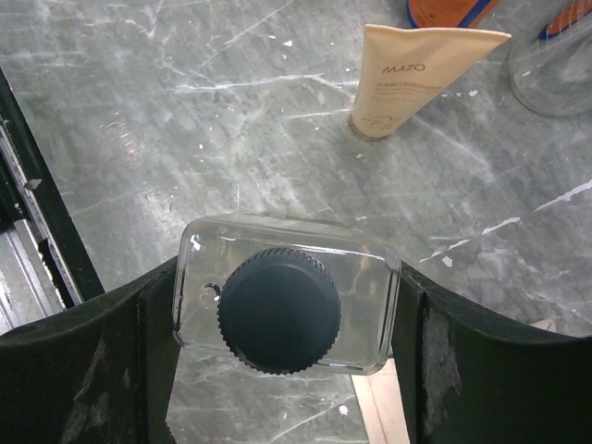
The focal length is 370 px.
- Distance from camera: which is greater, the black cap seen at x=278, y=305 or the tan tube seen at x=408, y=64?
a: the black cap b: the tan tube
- b: the tan tube
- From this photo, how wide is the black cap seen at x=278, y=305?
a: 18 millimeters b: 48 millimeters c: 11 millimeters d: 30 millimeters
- d: 30 millimeters
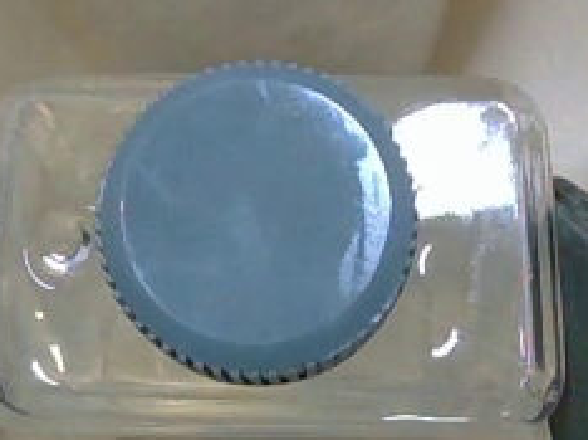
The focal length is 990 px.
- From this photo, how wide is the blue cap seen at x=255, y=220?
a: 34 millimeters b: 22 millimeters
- a: 34 millimeters
